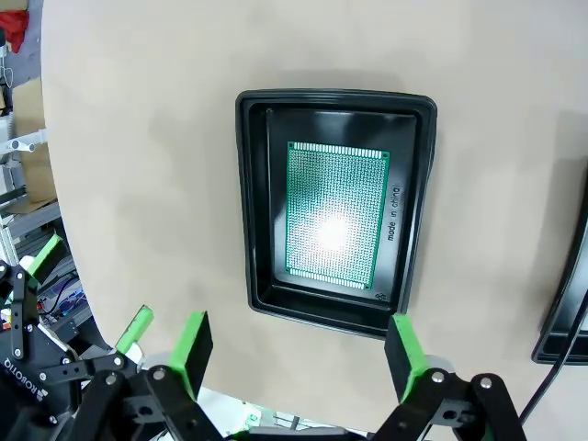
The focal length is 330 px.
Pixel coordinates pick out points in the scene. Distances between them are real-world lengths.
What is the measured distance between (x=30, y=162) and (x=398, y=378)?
1.596 metres

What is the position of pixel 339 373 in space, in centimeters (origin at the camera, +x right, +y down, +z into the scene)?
(5.0, 15.6, 33.3)

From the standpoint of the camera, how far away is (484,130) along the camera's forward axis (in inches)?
8.06

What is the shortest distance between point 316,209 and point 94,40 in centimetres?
31.8

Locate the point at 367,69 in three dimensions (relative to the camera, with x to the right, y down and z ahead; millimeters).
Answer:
(54, -118, 218)

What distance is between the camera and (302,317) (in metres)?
0.280

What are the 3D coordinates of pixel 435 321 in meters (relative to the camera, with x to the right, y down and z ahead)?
(0.129, 0.083, 0.272)

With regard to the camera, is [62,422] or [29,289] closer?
[62,422]

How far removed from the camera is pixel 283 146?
10.24 inches

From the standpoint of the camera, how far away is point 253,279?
28.9cm

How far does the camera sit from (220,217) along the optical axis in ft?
1.013

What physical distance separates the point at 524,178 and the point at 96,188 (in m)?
0.448

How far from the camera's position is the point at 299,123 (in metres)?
0.248

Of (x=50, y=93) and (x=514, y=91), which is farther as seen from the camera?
(x=50, y=93)

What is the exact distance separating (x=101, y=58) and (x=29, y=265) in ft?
0.791

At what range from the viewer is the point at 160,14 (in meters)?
0.250

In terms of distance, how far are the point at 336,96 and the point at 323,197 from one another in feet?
0.284

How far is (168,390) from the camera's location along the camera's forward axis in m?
0.081

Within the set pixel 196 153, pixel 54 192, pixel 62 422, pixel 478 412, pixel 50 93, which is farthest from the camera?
pixel 54 192

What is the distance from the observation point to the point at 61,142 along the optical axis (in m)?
0.357

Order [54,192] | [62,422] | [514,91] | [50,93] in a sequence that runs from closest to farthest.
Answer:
[62,422], [514,91], [50,93], [54,192]

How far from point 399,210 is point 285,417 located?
1.709ft

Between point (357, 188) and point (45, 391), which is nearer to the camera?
point (45, 391)
